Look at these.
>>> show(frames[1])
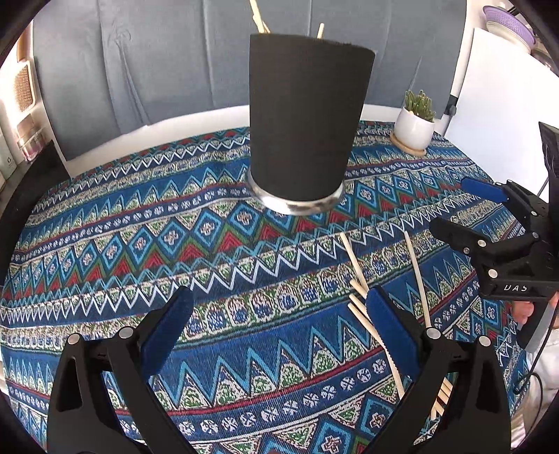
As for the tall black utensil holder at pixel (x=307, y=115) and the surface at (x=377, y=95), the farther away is the surface at (x=377, y=95).
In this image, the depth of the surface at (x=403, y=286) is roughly 0.17 m.
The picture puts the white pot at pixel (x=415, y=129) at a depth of 0.30 m.
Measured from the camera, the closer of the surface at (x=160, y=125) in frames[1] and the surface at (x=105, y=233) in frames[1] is the surface at (x=105, y=233) in frames[1].
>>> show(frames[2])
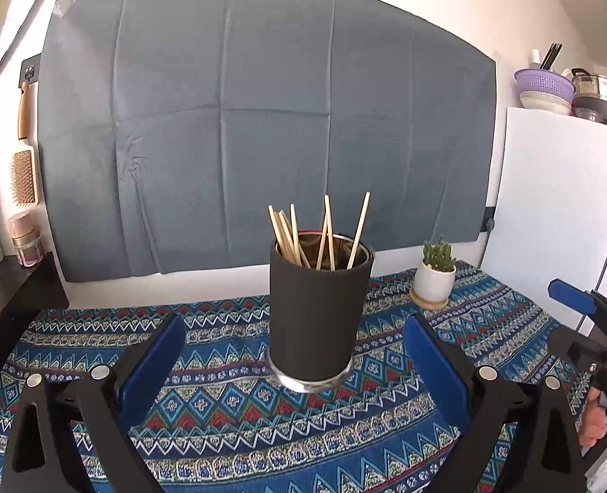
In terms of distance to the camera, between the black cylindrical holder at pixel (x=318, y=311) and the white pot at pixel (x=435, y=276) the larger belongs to the white pot.
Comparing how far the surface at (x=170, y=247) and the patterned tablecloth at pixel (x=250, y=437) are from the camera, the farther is the surface at (x=170, y=247).
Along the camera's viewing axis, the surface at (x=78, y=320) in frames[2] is 0.32 m out.
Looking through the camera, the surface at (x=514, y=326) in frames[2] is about 0.39 m away.
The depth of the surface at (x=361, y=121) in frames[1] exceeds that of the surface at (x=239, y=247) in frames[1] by 0.21 m.
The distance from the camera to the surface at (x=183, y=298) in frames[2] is 0.52 m.
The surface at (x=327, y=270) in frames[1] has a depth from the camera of 0.17 m.
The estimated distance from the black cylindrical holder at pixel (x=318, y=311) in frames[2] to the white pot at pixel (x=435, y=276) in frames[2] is 0.28 m.
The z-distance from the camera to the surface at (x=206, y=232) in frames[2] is 0.49 m.
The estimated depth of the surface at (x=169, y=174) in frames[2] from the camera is 0.42 m.
